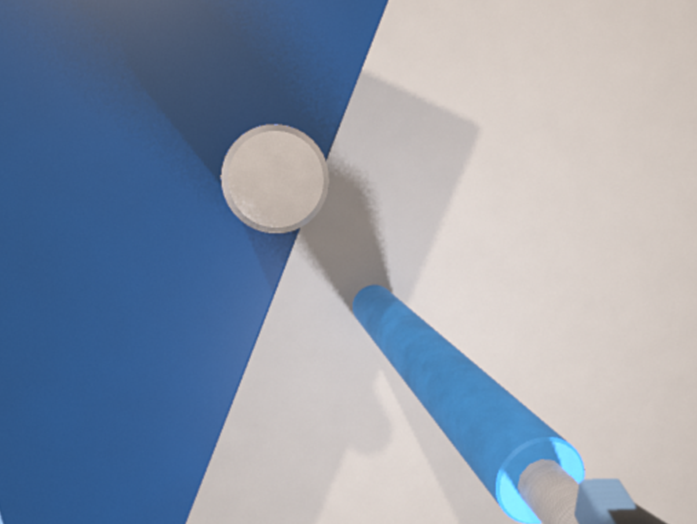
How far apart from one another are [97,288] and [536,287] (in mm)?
1032

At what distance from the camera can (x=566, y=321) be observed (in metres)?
1.335

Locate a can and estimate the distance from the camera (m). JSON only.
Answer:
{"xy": [274, 178], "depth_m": 0.367}

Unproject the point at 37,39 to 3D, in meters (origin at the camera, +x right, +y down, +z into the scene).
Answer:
(-0.226, -0.161, 0.440)

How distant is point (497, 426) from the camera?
0.593 metres

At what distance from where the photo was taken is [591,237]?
4.305 ft

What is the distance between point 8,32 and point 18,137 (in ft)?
0.240

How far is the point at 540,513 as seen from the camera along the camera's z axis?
20.05 inches

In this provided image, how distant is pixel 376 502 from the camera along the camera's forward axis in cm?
132.4

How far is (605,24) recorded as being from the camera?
1239mm

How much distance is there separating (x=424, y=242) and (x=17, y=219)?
0.889 metres

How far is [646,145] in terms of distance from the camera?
1.300m

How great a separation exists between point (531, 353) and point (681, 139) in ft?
1.834

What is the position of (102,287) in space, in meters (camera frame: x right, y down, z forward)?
(-0.196, 0.021, 0.476)

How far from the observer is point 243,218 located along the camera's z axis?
369 millimetres
